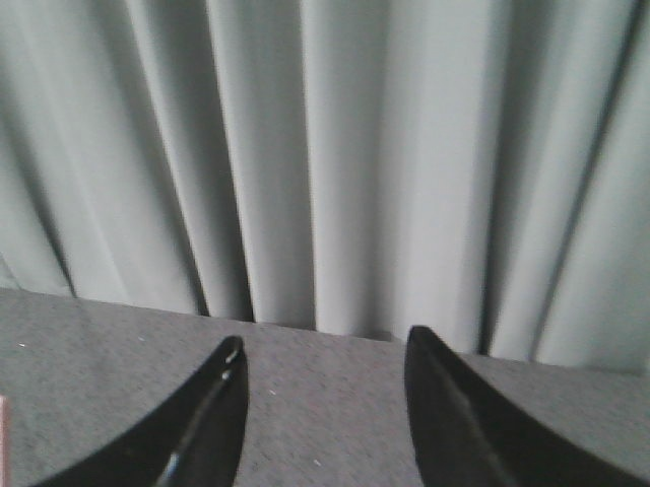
Seen from the camera, pixel (270, 72) lies further off than pixel (535, 84) by about 6.5 centimetres.
The estimated depth of pixel (399, 76) from the camera is 45.7 centimetres.
The estimated depth of pixel (134, 226) from the camera is 59.3 centimetres.
